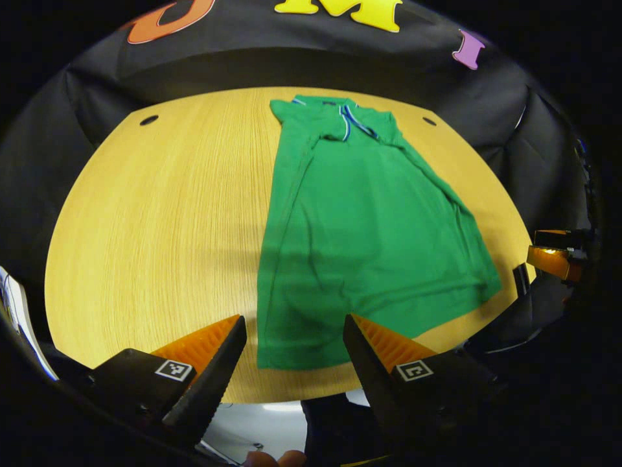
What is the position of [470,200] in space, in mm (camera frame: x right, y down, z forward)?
(321, -78, 319)

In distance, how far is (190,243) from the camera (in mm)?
210

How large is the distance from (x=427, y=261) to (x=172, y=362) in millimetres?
268

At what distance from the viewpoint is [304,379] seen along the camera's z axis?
0.153m

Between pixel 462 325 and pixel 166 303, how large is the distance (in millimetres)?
359

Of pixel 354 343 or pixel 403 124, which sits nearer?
pixel 354 343

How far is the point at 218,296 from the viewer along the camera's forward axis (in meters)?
0.187

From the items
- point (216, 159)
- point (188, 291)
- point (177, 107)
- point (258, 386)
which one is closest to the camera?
point (258, 386)

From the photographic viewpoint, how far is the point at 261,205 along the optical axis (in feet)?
0.816

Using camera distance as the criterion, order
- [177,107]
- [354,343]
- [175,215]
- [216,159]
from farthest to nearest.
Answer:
1. [177,107]
2. [216,159]
3. [175,215]
4. [354,343]

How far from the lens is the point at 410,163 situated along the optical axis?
333 millimetres

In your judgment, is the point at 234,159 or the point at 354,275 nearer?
the point at 354,275

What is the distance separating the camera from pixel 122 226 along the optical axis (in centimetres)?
20.2

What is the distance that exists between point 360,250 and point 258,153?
0.231 metres

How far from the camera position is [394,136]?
38.2 centimetres

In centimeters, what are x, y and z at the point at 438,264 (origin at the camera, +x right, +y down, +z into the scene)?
(16.4, 4.3, 22.6)

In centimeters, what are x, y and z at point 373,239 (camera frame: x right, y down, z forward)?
(7.4, 0.7, 23.5)

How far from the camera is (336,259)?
0.217 meters

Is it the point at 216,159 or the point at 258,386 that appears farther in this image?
the point at 216,159

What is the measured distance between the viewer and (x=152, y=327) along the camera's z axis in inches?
5.99

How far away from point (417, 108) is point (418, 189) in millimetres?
574

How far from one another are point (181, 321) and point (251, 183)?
0.212 metres

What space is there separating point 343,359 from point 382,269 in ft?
0.379
